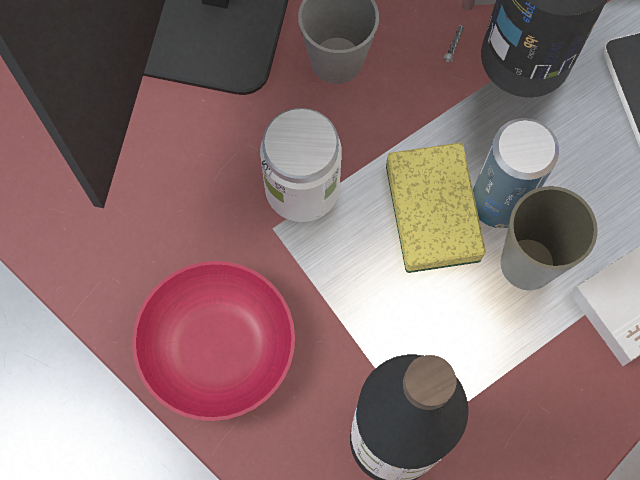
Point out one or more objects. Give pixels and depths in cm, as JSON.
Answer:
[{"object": "bowl", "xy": [213, 340], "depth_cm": 91.7}, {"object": "jar", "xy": [301, 164], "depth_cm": 85.1}]

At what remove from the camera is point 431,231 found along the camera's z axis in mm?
922

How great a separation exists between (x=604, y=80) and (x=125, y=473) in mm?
894

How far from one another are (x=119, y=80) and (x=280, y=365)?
0.904 feet

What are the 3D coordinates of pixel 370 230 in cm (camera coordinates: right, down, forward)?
(4.6, -0.9, 95.1)

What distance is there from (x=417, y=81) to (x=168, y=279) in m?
0.305

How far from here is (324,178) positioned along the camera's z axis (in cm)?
86.6

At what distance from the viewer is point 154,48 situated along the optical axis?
0.994 meters

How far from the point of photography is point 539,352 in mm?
918

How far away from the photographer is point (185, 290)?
0.917 m

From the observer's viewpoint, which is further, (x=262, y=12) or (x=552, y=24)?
(x=262, y=12)

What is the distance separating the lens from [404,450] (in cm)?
69.4

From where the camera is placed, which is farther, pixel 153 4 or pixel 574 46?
pixel 574 46

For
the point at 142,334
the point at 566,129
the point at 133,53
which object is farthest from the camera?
the point at 566,129

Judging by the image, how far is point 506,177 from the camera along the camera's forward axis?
2.747 ft

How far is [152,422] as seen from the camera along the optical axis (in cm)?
152.5

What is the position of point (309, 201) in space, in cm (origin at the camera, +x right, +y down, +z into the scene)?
(-0.9, -3.3, 89.6)

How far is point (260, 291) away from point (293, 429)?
12.2 centimetres
